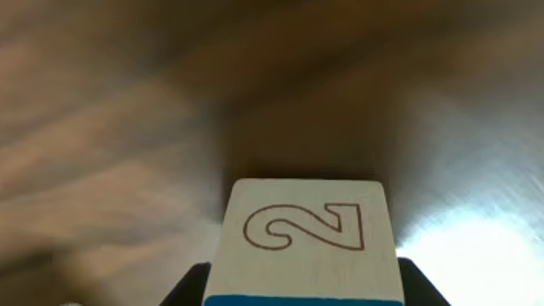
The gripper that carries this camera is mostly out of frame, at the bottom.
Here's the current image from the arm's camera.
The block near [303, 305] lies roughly 24 millimeters from the fingertips.
